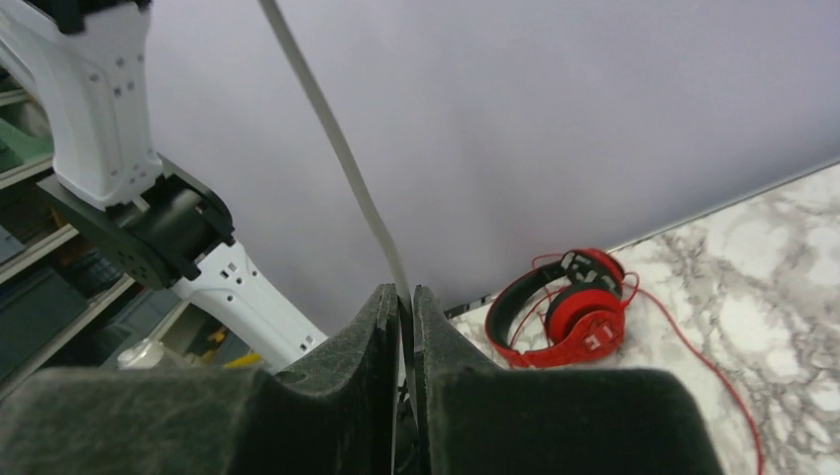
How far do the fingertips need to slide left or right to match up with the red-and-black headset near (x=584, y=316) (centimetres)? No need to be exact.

Right by 18 cm.

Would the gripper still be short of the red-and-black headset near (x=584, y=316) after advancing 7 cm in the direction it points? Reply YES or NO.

YES.

